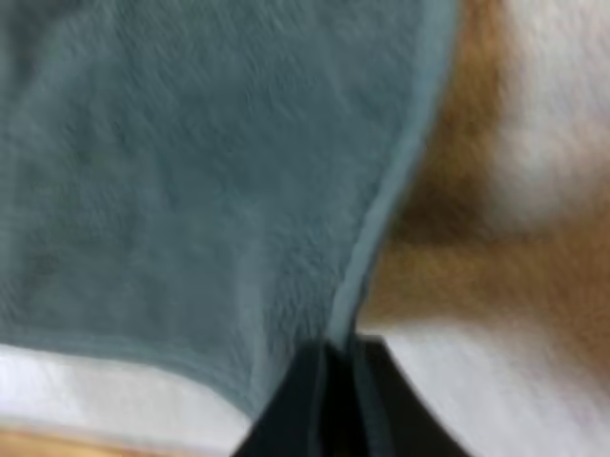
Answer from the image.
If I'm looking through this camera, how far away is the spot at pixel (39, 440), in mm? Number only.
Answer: 343
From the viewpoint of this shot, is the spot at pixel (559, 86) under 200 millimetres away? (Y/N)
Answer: Y
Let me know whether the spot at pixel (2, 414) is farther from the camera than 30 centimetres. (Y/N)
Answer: Y
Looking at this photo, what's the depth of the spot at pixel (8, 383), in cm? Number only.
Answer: 34.1
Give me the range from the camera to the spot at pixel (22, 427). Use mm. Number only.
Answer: 348
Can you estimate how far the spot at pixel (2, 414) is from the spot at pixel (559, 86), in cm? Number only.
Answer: 35.5
